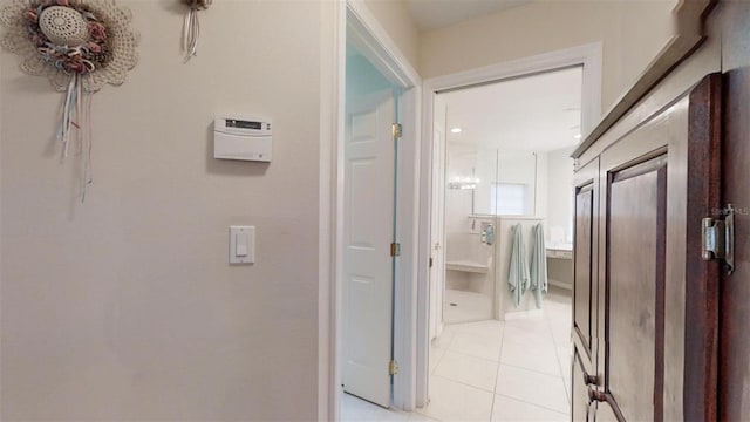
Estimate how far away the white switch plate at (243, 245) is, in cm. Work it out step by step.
Edges: (242, 225), (241, 264)
True size ≈ 12.2 cm
Size in pixels = √((242 − 241)² + (264 − 225)²) = 39 px
Focal length ≈ 310 px
Distance from the camera = focal length × true size / size in pixels = 310 × 12.2 / 39 = 97.0 cm
